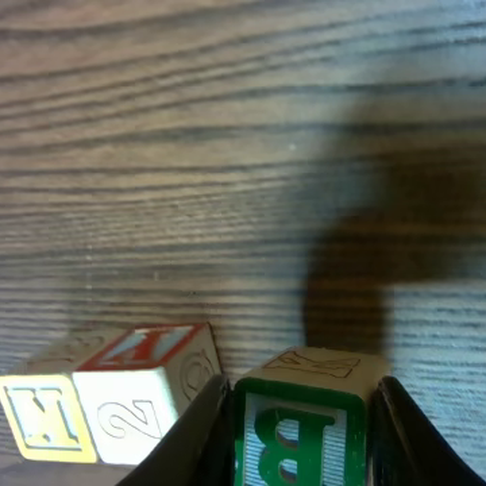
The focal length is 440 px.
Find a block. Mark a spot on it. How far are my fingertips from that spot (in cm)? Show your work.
Where the fingertips would meet: at (302, 402), depth ≈ 9.5 cm
Block: at (303, 397), depth ≈ 8.3 cm
Forward = object depth - fingertip depth = 8.3 - 9.5 = -1.2 cm
Right of the fingertips ≈ 0.0 cm
Down from the fingertips ≈ -0.5 cm
Distance = sqrt(forward^2 + right^2 + down^2) = sqrt((-1.2)^2 + 0.0^2 + (-0.5)^2) = 1.3 cm
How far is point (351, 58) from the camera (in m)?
0.110
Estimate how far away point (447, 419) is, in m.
0.129
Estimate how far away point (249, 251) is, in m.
0.131
